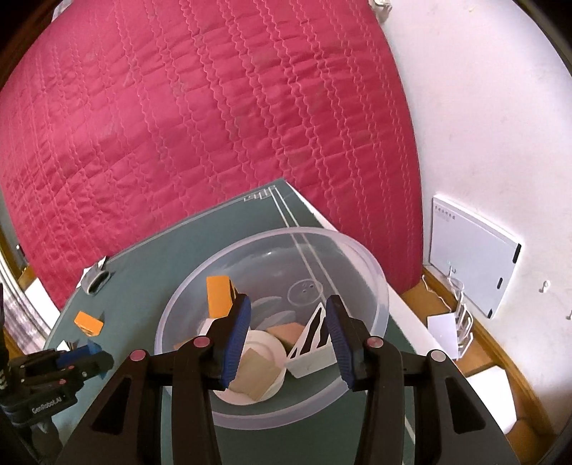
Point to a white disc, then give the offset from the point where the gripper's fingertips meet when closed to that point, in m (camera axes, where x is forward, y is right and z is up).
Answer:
(264, 343), offset (0.031, -0.018, -0.043)

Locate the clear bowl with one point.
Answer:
(375,286)

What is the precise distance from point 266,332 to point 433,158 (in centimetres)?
77.3

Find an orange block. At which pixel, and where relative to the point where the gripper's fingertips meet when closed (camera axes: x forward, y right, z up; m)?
[218, 297], offset (0.087, -0.072, -0.021)

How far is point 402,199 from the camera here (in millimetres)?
708

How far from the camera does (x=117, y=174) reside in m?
0.485

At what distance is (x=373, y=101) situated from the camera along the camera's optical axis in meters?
0.538

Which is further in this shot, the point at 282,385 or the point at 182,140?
the point at 182,140

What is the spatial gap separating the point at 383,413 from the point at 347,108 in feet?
2.223

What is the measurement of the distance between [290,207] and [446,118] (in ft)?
1.889

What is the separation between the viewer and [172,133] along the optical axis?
1.578 feet

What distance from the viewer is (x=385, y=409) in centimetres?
4.4

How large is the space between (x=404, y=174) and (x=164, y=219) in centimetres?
79.5

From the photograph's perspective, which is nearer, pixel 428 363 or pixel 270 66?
pixel 428 363

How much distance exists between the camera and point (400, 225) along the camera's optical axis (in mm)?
756

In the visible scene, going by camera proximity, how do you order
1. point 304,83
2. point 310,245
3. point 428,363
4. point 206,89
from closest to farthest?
1. point 428,363
2. point 310,245
3. point 206,89
4. point 304,83

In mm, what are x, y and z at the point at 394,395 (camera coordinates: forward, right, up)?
(48, 32, -46)

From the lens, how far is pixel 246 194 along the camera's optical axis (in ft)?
1.876

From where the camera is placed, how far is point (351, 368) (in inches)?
2.67

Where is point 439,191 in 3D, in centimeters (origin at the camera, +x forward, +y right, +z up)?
(64.3, 55.3, 18.5)
